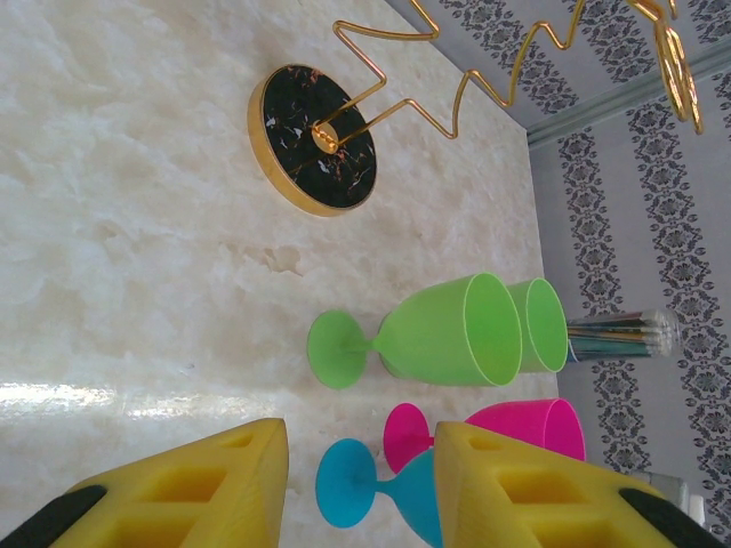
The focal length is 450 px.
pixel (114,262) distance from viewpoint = 305 mm.
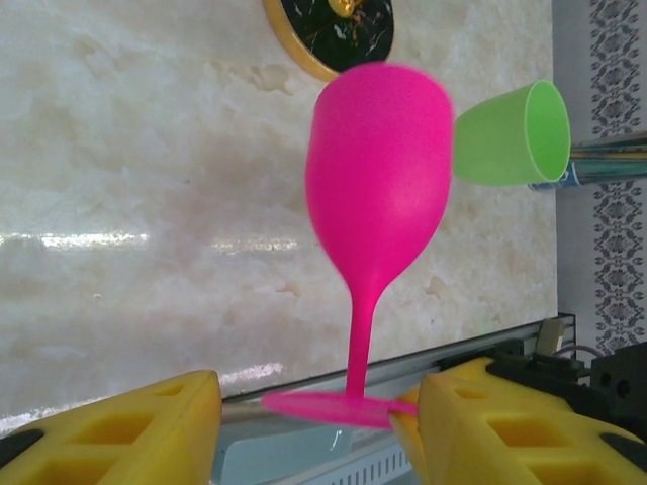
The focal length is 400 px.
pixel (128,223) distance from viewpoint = 284 mm.
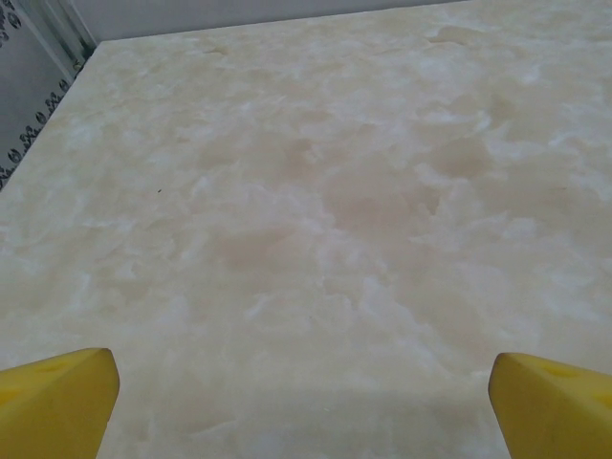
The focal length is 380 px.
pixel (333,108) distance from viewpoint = 292 mm.
